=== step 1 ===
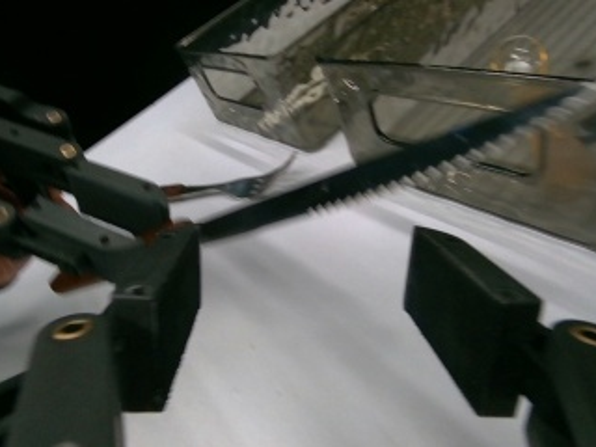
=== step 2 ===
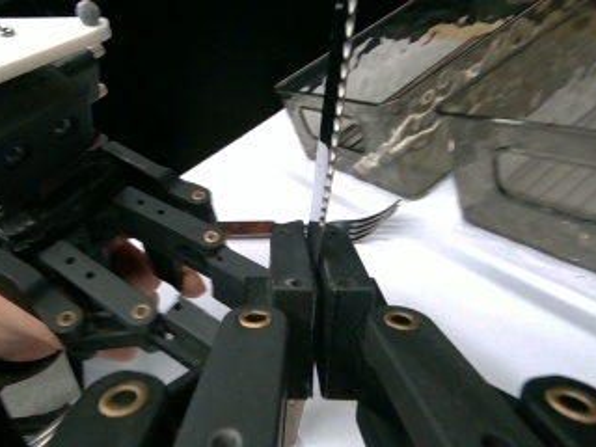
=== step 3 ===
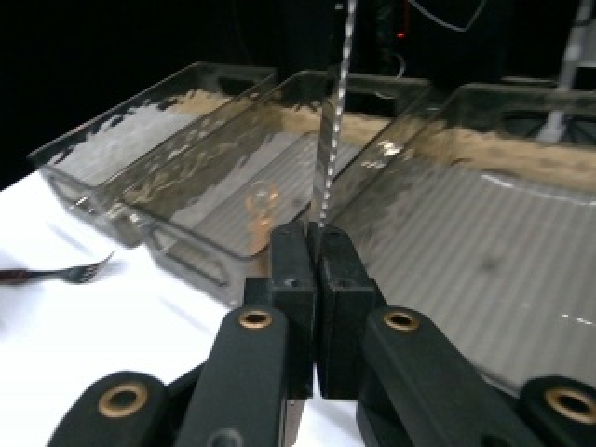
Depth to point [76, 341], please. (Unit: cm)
31.0 centimetres.
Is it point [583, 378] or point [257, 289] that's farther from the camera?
Point [583, 378].
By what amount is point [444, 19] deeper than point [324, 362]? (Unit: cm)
141.8 centimetres.
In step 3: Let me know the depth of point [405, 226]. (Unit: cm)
35.1 centimetres.
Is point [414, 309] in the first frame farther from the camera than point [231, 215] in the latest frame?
No.
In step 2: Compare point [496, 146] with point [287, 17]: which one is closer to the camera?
Point [496, 146].
